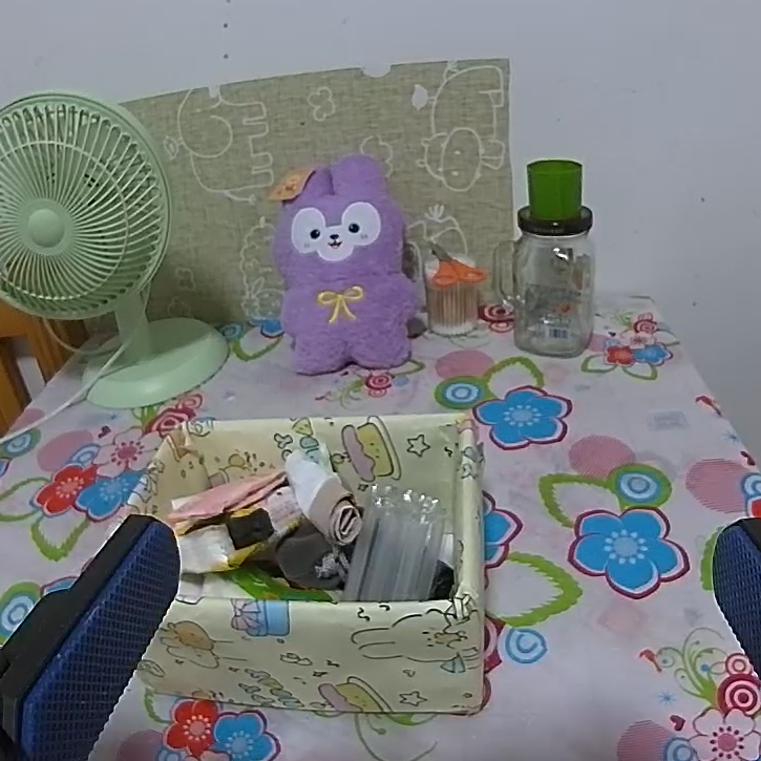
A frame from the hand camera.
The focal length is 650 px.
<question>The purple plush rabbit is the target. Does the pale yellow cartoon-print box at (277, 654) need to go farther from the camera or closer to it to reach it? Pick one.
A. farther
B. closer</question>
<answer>A</answer>
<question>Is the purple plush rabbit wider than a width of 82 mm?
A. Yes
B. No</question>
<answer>A</answer>
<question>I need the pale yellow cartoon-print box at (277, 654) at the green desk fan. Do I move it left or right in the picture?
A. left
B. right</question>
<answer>A</answer>
